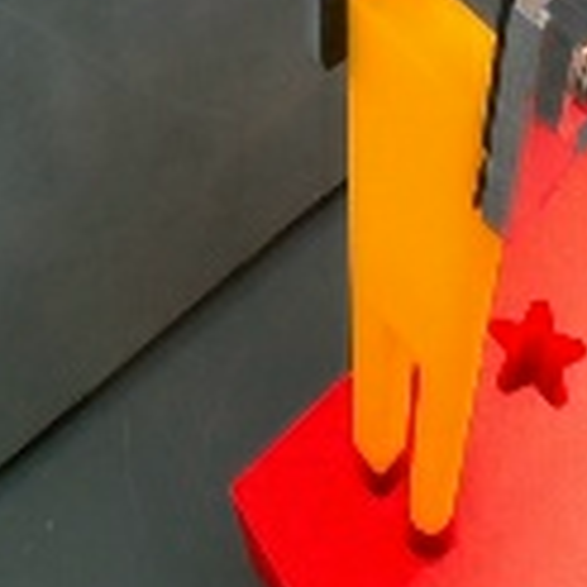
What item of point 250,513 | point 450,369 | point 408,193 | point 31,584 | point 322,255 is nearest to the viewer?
point 408,193

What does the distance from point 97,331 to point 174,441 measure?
0.166ft

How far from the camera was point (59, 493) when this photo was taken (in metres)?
0.34

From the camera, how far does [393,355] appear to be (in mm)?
218

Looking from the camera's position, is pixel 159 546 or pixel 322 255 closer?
pixel 159 546

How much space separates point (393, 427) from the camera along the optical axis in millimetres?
240

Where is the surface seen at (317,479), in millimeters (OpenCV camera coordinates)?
(9, 50, 272)

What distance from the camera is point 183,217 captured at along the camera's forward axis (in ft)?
1.17

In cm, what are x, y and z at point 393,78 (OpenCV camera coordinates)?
(2.0, -3.1, 14.4)

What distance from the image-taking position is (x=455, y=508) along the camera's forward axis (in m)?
0.26

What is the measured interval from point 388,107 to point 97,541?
22.7cm

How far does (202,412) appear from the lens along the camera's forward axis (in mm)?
345

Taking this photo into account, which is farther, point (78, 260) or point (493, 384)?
point (78, 260)

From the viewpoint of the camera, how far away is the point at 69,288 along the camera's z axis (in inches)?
13.34

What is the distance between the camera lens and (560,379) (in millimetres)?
282

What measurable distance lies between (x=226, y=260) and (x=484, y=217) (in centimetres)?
24.7

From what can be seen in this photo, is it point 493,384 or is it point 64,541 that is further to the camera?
point 64,541

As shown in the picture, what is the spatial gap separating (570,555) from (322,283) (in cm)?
16.2

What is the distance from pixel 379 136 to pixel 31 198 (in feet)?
0.71

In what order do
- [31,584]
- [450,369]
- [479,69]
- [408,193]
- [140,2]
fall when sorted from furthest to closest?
1. [140,2]
2. [31,584]
3. [450,369]
4. [408,193]
5. [479,69]

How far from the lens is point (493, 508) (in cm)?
25.8

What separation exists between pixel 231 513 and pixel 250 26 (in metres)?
0.17

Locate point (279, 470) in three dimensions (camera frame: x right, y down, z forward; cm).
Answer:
(-0.4, 4.8, 27.5)
